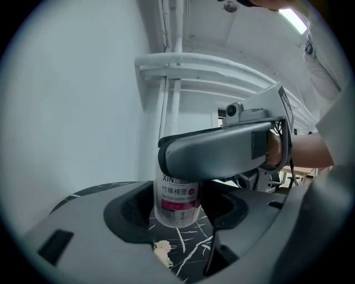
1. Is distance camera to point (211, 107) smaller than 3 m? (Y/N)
Y
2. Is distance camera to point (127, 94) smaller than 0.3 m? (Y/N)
N
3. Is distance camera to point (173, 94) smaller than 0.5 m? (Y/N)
N
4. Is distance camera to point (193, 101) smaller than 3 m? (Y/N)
Y
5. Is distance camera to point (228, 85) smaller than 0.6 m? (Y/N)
N
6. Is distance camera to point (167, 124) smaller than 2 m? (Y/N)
Y
